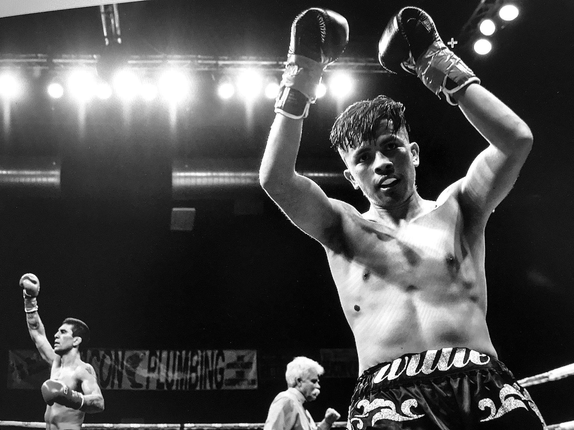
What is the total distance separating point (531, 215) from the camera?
13.9ft

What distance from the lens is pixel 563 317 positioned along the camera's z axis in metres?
4.52

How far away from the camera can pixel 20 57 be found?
12.0 feet

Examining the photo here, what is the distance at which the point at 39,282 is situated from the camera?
17.2 feet

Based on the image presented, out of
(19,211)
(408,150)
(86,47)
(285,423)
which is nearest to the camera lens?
(408,150)

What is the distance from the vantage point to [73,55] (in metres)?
3.66

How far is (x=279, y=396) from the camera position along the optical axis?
308 centimetres

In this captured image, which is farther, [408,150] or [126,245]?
[126,245]

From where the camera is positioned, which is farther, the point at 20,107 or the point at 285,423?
the point at 20,107

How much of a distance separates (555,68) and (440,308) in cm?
248

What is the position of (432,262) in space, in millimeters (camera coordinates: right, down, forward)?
(319, 104, 1134)

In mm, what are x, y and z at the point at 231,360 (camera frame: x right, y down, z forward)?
(-540, 1422, 5062)

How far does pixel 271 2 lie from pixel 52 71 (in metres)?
1.81

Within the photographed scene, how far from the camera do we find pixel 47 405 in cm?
427

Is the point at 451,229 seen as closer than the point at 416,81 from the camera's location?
Yes

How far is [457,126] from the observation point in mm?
4039

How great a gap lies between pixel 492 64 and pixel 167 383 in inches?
154

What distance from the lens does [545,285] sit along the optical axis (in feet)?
14.6

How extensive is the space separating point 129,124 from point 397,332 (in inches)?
153

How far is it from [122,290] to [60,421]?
1771 millimetres

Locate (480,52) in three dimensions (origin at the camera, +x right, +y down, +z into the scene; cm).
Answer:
(121, -102, 324)

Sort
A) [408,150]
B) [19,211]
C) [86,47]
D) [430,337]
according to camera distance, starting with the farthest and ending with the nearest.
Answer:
[19,211] > [86,47] > [408,150] > [430,337]

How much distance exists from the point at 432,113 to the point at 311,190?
3040 mm
